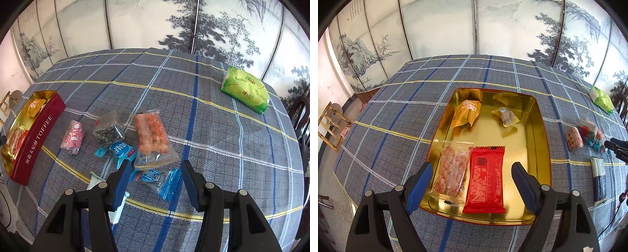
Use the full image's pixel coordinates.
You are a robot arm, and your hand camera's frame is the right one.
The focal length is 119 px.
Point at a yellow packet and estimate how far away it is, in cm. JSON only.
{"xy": [466, 113], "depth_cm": 22.1}
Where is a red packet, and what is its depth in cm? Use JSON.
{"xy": [485, 178], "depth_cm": 16.9}
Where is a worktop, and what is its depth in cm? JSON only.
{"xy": [395, 116], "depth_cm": 27.7}
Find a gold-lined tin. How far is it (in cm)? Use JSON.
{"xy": [541, 136], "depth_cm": 18.6}
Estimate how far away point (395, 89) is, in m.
0.36
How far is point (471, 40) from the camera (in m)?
0.57
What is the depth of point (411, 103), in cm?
30.4
